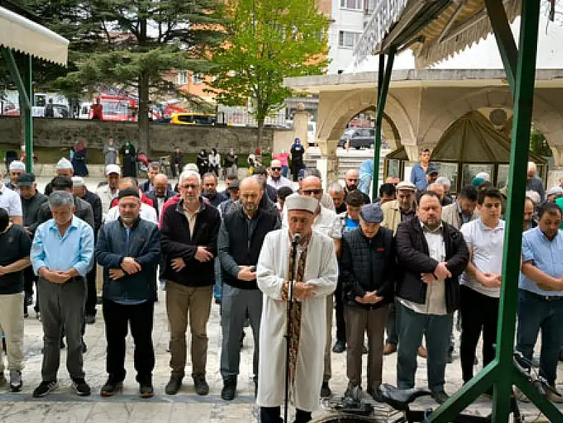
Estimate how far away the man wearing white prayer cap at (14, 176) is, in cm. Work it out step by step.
Edge pixels: (21, 161), (7, 187)
Real size: about 38.6 cm
Size in pixels = sqrt((21 - 7)^2 + (187 - 161)^2) = 30 px
Focal length: about 700 px
Distance = focal length * real size / size in pixels = 700 * 38.6 / 30 = 900.7 cm
